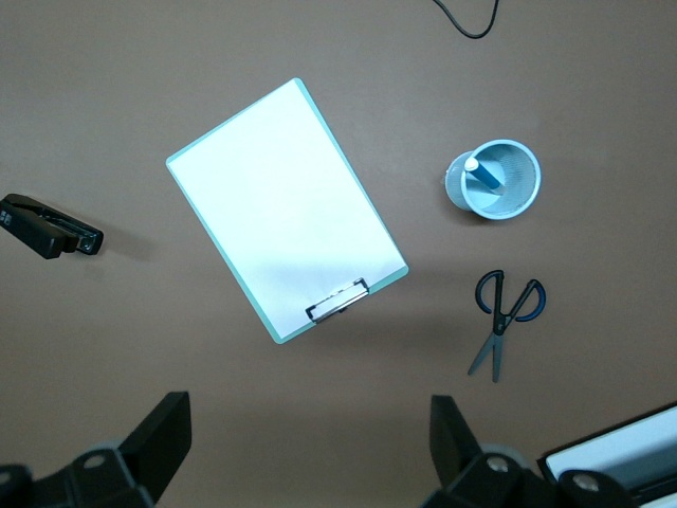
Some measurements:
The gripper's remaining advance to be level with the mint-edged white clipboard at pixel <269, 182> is 16.6 inches.
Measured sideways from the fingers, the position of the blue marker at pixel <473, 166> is 6.2 inches right.
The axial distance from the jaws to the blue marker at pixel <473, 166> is 11.5 inches.
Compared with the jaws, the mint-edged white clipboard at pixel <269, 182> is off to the left.
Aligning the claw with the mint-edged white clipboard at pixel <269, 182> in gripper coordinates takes 3.4 inches left and 4.5 inches up.
